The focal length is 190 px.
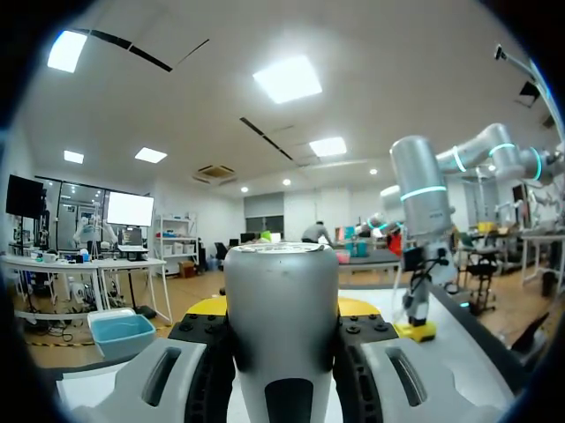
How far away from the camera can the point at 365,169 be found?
4.142 meters

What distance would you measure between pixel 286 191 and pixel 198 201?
2653mm

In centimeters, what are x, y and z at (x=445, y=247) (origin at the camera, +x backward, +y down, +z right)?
(-23.6, 5.1, 27.6)

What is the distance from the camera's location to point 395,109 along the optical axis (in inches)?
78.13

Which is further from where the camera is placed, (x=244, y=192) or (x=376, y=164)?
(x=244, y=192)

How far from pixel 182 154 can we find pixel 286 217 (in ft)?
11.150

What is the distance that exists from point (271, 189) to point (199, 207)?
7.285 ft

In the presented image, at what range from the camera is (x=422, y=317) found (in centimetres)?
22.9

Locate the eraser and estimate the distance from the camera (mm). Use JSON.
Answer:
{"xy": [414, 331], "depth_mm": 242}

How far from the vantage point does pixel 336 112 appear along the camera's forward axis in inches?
88.32

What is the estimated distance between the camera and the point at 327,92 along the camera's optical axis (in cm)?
184.4

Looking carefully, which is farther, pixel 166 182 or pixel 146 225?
pixel 166 182

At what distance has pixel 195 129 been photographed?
239.6 cm

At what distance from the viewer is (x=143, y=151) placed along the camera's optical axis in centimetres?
258.6

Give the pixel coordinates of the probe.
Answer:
(282, 318)

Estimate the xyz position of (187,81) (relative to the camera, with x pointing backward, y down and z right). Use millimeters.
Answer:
(-1439, -1520, -1102)

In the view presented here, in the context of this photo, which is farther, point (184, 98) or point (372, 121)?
point (372, 121)

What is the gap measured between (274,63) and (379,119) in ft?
5.736

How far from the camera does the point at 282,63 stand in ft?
4.369
